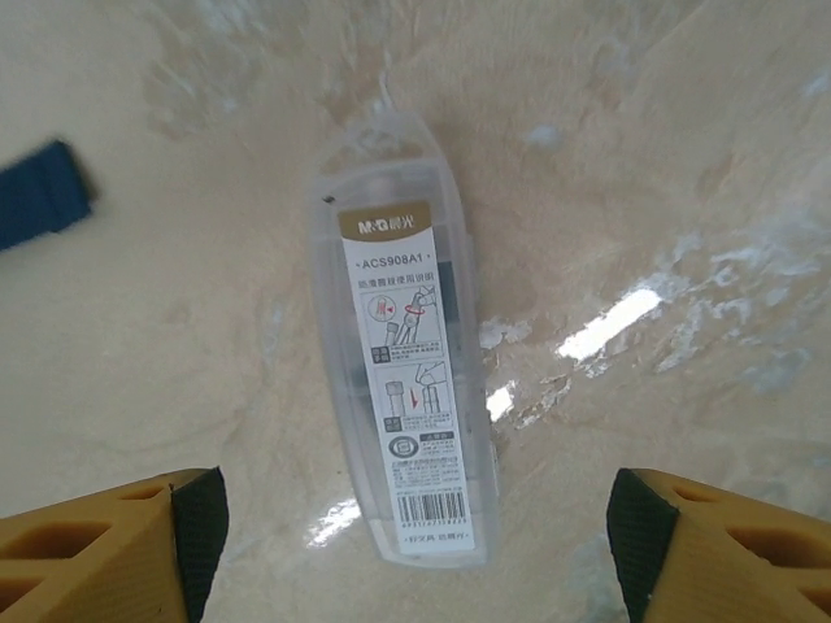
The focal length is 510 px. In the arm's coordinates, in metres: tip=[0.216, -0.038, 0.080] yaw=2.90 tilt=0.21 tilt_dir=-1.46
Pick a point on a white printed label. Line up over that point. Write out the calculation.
White printed label: at (405, 391)
Where the gripper would land: (436, 384)
Error right in the picture ≈ -0.009 m
Error up in the picture ≈ -0.002 m
Picture right, in the arm's axes = (cos(yaw), sin(yaw)) = (cos(2.90), sin(2.90)) = (-0.971, 0.239)
Picture up, in the arm's axes = (-sin(yaw), cos(yaw)) = (-0.239, -0.971)
Move = error right * picture right + error up * picture up = -0.009 * (-0.971, 0.239) + (-0.002) * (-0.239, -0.971) = (0.009, 0.000) m
Target = tip + move = (0.216, -0.038) + (0.009, 0.000) = (0.225, -0.038) m
Length of the move = sqrt(0.009^2 + 0.000^2) = 0.009 m
Lined up before moving (within 0.02 m)? 0.009 < 0.02, so yes
